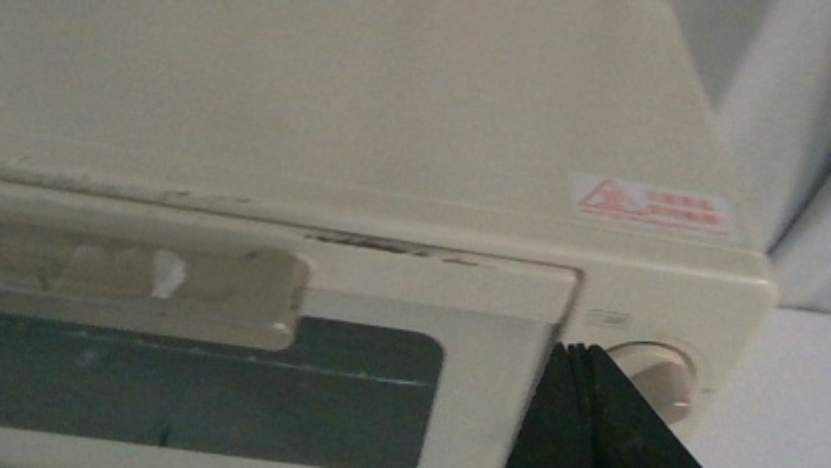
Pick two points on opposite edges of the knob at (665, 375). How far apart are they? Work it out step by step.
Actual size ≈ 2.5 cm
Edges: (638, 342), (690, 406)
Size in the image = √((690 − 638)² + (406 − 342)²) = 82 px
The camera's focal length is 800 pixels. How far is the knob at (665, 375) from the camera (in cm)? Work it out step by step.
Depth = focal length × actual size ÷ size in the image = 800 × 2.5 ÷ 82 = 24.4 cm
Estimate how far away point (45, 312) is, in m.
0.214
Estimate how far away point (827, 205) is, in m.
0.479
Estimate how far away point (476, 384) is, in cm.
27.7
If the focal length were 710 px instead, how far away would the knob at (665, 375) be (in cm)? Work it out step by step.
Depth = focal length × actual size ÷ size in the image = 710 × 2.5 ÷ 82 = 21.6 cm
